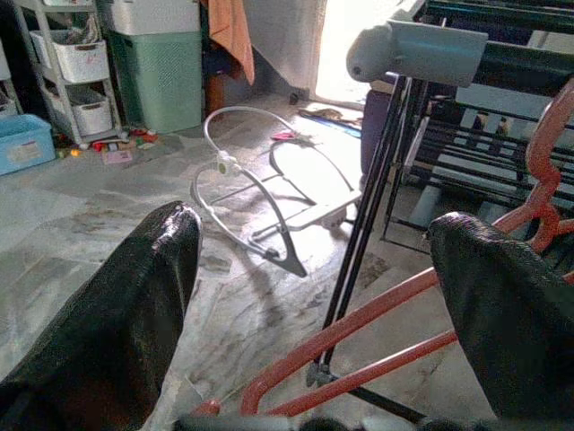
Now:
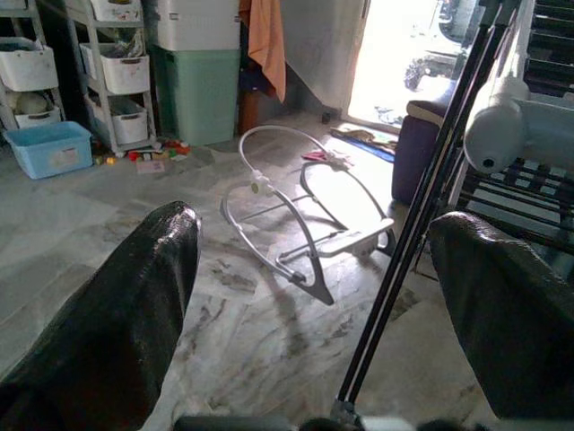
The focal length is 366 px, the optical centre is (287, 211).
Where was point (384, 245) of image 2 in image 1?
[353, 217]
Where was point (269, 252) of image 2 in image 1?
[242, 232]
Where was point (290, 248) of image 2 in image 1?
[262, 226]
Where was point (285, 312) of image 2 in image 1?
[260, 288]
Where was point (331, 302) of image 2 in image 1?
[304, 274]
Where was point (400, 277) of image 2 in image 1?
[363, 240]
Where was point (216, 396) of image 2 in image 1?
[196, 371]
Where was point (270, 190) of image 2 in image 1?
[237, 169]
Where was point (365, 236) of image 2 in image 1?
[333, 209]
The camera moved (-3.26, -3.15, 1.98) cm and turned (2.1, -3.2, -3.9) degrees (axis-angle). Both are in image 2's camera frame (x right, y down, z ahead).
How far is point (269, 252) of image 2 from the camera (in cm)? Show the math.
Match in image 1: (242, 232)
Lens distortion: small
With the camera's turn undone = (242, 232) rotated by (-2.1, 3.2, 3.9) degrees = (261, 243)
Shift in y = 243 - 252 = -9 px, too small to triangulate
Estimated depth ≈ 136.0 cm
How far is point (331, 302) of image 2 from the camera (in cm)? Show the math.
Match in image 1: (304, 274)
Lens distortion: small
With the camera's turn undone = (304, 274) rotated by (-2.1, 3.2, 3.9) degrees = (320, 290)
Shift in y = 290 - 302 = -12 px
Pixels from centre = 290 - 211 = 79 px
Depth = (focal length * move down - pixels from centre * move ahead) / shift = (366 * (-3.15) - 79 * 1.98) / (-12) = (-1152.9 - 156.42) / (-12) = -1309.32 / (-12) = 109.1 cm
